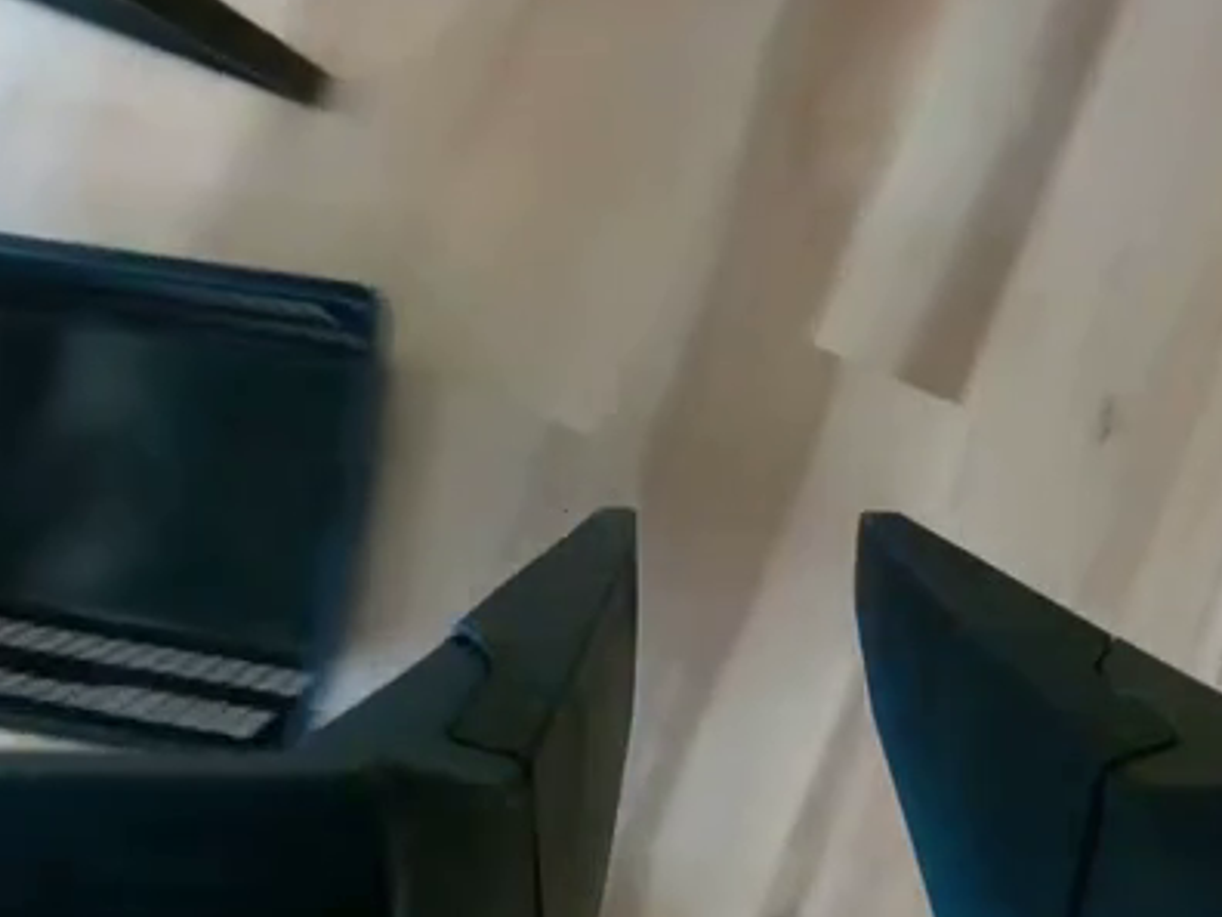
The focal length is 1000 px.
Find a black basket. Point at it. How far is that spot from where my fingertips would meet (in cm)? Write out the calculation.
Where the fingertips would meet: at (766, 560), depth ≈ 11.0 cm
Black basket: at (54, 473), depth ≈ 28.7 cm
Ahead = object depth - fingertip depth = 28.7 - 11.0 = 17.7 cm
Right of the fingertips ≈ -18.9 cm
Down from the fingertips ≈ 0.7 cm
Total distance = √(ahead² + right² + down²) = √(17.7² + (-18.9)² + 0.7²) = 25.9 cm
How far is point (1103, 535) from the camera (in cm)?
27.1
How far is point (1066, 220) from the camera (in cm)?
27.8
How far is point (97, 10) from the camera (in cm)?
29.8
